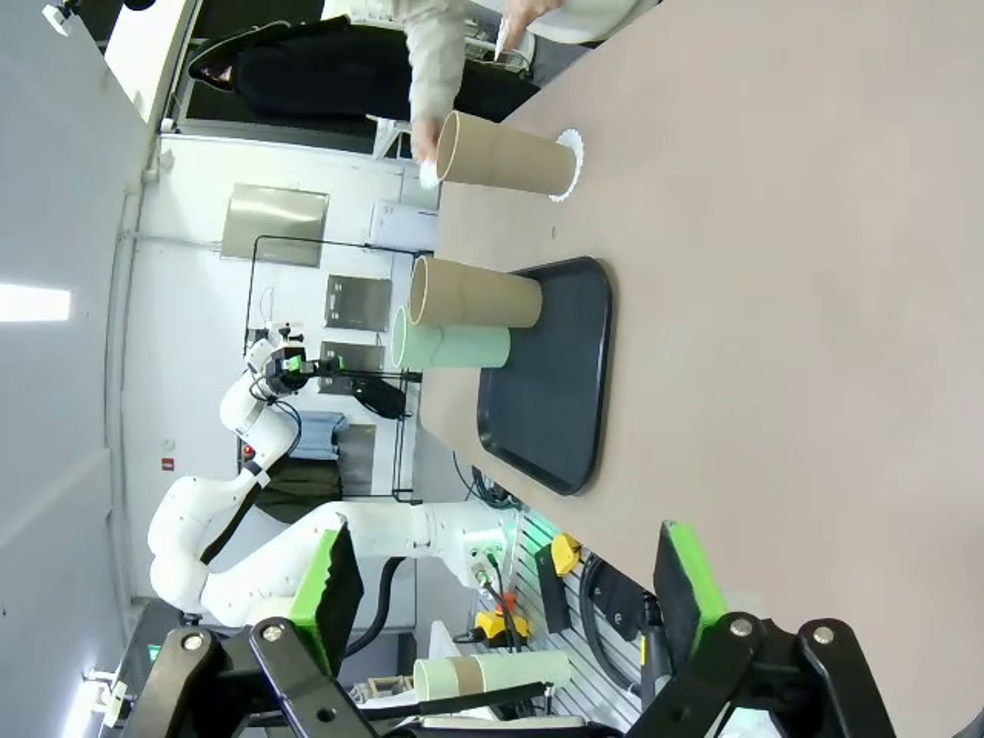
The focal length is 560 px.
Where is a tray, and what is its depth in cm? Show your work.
Location: (541, 403)
Edges: (533, 477), (554, 263)
Span in pixels = sqrt((554 - 533)^2 + (477 - 263)^2) = 215 px
Physical span ≈ 26.4 cm
Distance = focal length * physical span / span in pixels = 560 * 26.4 / 215 = 68.8 cm
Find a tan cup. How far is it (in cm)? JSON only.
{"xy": [480, 152], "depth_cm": 59.3}
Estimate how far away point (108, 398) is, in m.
3.456
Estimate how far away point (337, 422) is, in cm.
433.7
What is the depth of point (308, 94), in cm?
212.4
